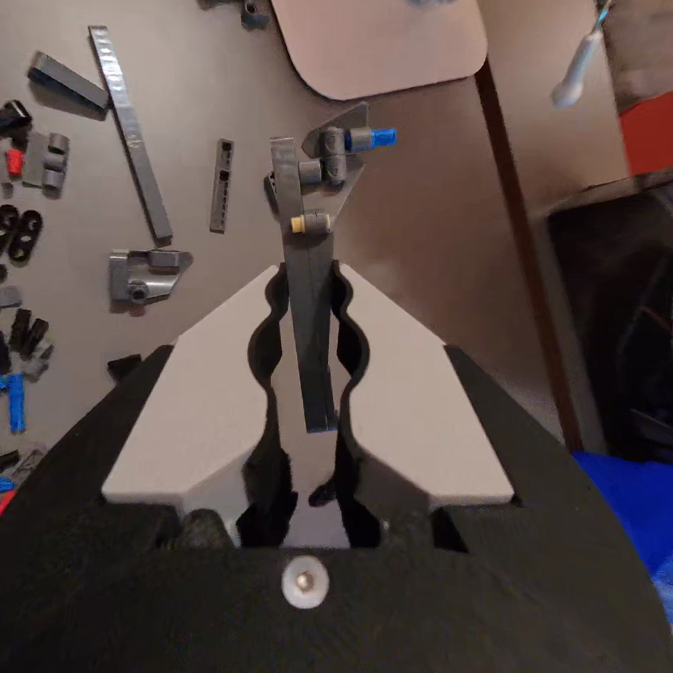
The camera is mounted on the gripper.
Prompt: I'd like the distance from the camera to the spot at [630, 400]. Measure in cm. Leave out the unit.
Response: 34.5

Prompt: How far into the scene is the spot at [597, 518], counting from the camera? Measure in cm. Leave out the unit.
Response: 6.6

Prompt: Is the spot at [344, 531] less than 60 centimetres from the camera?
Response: yes

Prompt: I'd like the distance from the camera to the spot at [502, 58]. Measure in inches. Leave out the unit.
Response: 12.1

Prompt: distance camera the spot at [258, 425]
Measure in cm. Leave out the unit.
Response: 7.4

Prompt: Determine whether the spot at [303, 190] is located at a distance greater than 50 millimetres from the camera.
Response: yes

